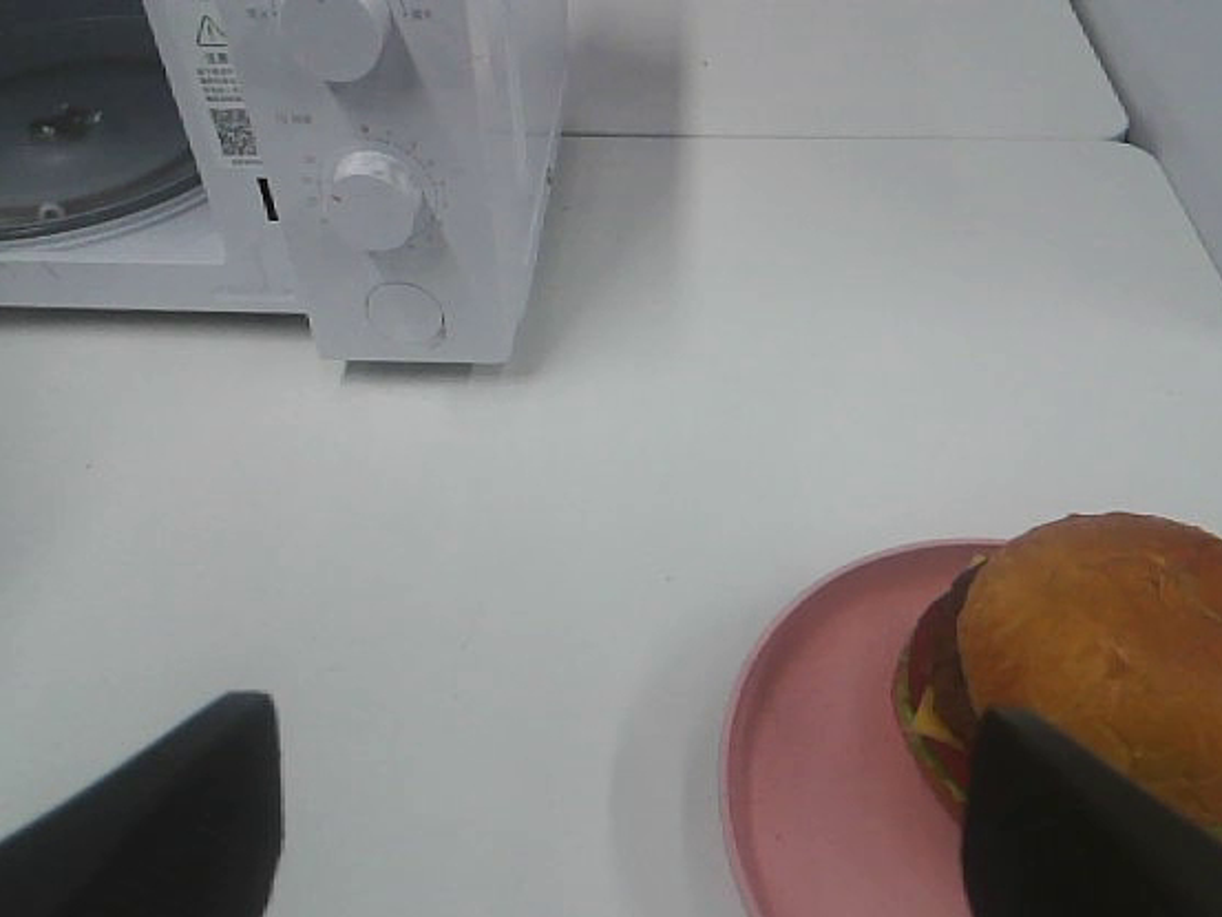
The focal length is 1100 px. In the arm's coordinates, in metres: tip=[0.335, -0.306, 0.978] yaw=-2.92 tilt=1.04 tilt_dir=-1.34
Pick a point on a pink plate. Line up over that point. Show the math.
Pink plate: pixel (823, 763)
Where the gripper would land: below the image
Offset right in the image ≈ 0.067 m
Offset up in the image ≈ 0.109 m
Image right, in the arm's axes = (cos(yaw), sin(yaw)) = (cos(-2.92), sin(-2.92)) = (-0.976, -0.220)
Image up, in the arm's axes = (-sin(yaw), cos(yaw)) = (0.220, -0.976)
Move = offset right · image right + offset up · image up = 0.067 · (-0.976, -0.220) + 0.109 · (0.220, -0.976) = (-0.041, -0.121) m
Target = tip + move = (0.335, -0.306) + (-0.041, -0.121) = (0.294, -0.427) m
Distance to move = √((-0.041)² + (-0.121)²) = 0.128 m
Lined up to begin with (within 0.02 m)? 0.128 ≥ 0.02, so no
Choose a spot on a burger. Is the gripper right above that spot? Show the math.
Burger: pixel (1132, 659)
Where the gripper would land: below the image
Offset right in the image ≈ 0.135 m
Offset up in the image ≈ 0.097 m
Image right, in the arm's axes = (cos(yaw), sin(yaw)) = (cos(-2.92), sin(-2.92)) = (-0.976, -0.220)
Image up, in the arm's axes = (-sin(yaw), cos(yaw)) = (0.220, -0.976)
Move = offset right · image right + offset up · image up = 0.135 · (-0.976, -0.220) + 0.097 · (0.220, -0.976) = (-0.110, -0.124) m
Target = tip + move = (0.335, -0.306) + (-0.110, -0.124) = (0.225, -0.430) m
Distance to move = √((-0.110)² + (-0.124)²) = 0.166 m
Lined up (within 0.02 m)? 0.166 ≥ 0.02, so no
